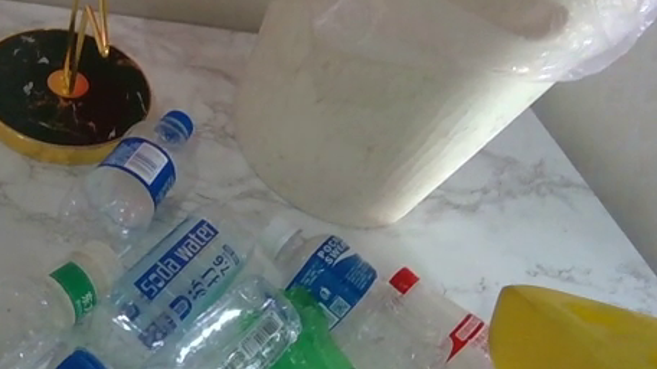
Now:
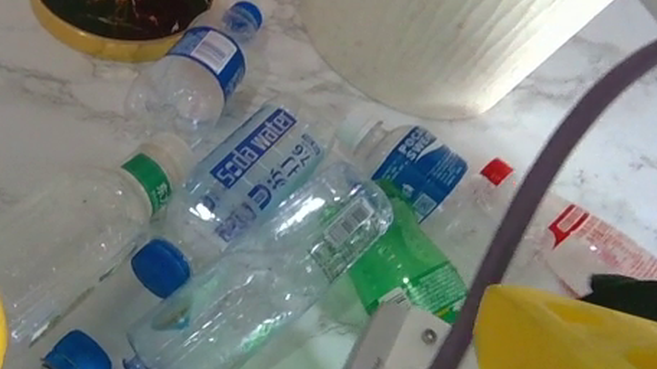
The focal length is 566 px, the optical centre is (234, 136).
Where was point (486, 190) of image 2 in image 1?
[393, 298]
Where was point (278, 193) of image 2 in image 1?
[198, 303]
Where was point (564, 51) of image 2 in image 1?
[470, 163]
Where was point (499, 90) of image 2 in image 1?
[407, 203]
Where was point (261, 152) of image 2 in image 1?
[184, 263]
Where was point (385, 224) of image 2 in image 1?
[294, 334]
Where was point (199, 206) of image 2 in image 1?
[122, 317]
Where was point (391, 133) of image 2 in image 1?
[309, 240]
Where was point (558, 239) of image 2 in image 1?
[455, 348]
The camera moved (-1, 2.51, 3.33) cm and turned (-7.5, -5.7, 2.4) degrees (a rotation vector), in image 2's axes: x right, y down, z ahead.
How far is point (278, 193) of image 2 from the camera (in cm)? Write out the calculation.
In image 1: (198, 303)
Lens distortion: small
Without the rotation = (198, 303) rotated by (7.5, 5.7, -2.4) degrees = (260, 225)
Shift in y = 225 − 193 = 32 px
Pixels from centre = 225 − 136 = 89 px
Depth = (focal length × move down − pixels from centre × move ahead) / shift = (566 × 2.51 − 89 × 3.33) / 32 = (1420.66 − 296.37) / 32 = 1124.29 / 32 = 35.1 cm
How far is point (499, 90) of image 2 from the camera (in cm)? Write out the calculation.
In image 1: (407, 203)
Lens distortion: small
Without the rotation = (407, 203) rotated by (7.5, 5.7, -2.4) degrees = (471, 121)
Shift in y = 121 − 90 = 31 px
Pixels from centre = 121 − 136 = -15 px
Depth = (focal length × move down − pixels from centre × move ahead) / shift = (566 × 2.51 − (-15) × 3.33) / 31 = (1420.66 − (-49.95)) / 31 = 1470.61 / 31 = 47.4 cm
